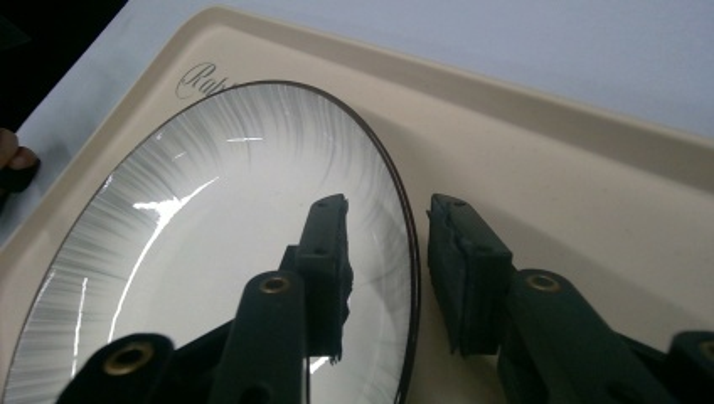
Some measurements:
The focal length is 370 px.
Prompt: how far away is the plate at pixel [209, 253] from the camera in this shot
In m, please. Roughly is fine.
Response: 0.17 metres.

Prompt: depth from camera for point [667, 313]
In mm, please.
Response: I'd estimate 89 millimetres.

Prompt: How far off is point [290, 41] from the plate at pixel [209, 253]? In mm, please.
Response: approx 124 millimetres

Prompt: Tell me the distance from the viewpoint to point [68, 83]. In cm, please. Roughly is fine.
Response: Around 37 centimetres.

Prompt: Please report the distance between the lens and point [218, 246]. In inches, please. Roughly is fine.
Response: It's roughly 7 inches from the lens.

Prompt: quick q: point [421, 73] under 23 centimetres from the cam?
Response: yes

